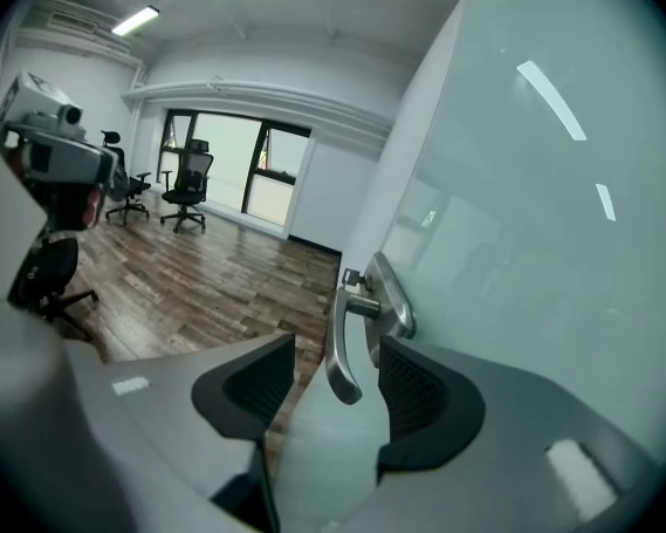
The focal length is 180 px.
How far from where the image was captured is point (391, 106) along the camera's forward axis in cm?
156.9

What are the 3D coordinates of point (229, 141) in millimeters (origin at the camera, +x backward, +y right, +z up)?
(-2152, -1644, 1941)

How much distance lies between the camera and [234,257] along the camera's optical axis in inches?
70.87

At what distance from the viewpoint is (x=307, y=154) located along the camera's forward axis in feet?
6.697

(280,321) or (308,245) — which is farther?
(308,245)

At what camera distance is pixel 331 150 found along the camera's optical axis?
78.78 inches

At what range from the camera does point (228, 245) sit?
1935 millimetres

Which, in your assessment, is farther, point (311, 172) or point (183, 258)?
point (311, 172)

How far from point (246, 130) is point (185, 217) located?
1.569m

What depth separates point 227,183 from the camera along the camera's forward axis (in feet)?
8.043

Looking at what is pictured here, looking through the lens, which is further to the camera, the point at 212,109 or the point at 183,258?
the point at 212,109

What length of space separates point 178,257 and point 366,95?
9.078 ft

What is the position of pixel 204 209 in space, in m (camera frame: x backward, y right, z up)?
(-2.454, -2.143, 0.912)

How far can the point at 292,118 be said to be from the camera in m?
1.868

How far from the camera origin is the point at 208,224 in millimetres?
2147

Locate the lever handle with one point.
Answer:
[341, 347]

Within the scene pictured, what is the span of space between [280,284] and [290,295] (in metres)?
0.182

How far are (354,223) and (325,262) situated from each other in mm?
684
